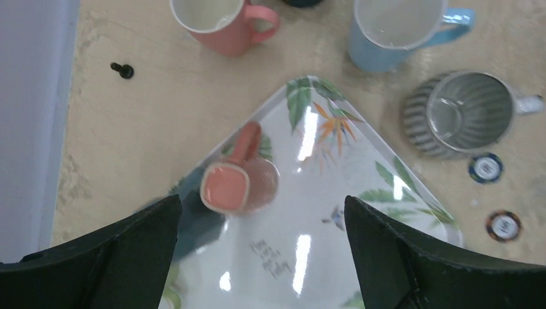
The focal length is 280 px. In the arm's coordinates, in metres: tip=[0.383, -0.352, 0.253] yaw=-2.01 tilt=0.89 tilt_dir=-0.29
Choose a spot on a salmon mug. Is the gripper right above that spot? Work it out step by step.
Salmon mug: at (239, 183)
Where the gripper would land: (298, 181)
Error right in the image ≈ -0.049 m
Error up in the image ≈ 0.003 m
Image right, in the arm's axes = (cos(yaw), sin(yaw)) = (cos(-2.01), sin(-2.01)) = (-0.425, -0.905)
Image up, in the arm's axes = (-sin(yaw), cos(yaw)) = (0.905, -0.425)
Move = error right * image right + error up * image up = -0.049 * (-0.425, -0.905) + 0.003 * (0.905, -0.425) = (0.024, 0.043) m
Target = tip + move = (0.383, -0.352) + (0.024, 0.043) = (0.407, -0.309) m
Length of the move = sqrt(0.024^2 + 0.043^2) = 0.049 m
Lined up (within 0.02 m)? 0.049 >= 0.02, so no
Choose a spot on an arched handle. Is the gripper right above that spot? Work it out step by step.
Arched handle: at (458, 16)
Where the gripper would land: (298, 181)
Error right in the image ≈ 0.158 m
Error up in the image ≈ 0.163 m
Image right, in the arm's axes = (cos(yaw), sin(yaw)) = (cos(-2.01), sin(-2.01)) = (-0.425, -0.905)
Image up, in the arm's axes = (-sin(yaw), cos(yaw)) = (0.905, -0.425)
Move = error right * image right + error up * image up = 0.158 * (-0.425, -0.905) + 0.163 * (0.905, -0.425) = (0.080, -0.212) m
Target = tip + move = (0.383, -0.352) + (0.080, -0.212) = (0.463, -0.564) m
Length of the move = sqrt(0.080^2 + (-0.212)^2) = 0.227 m
Lined up (within 0.02 m)? 0.227 >= 0.02, so no
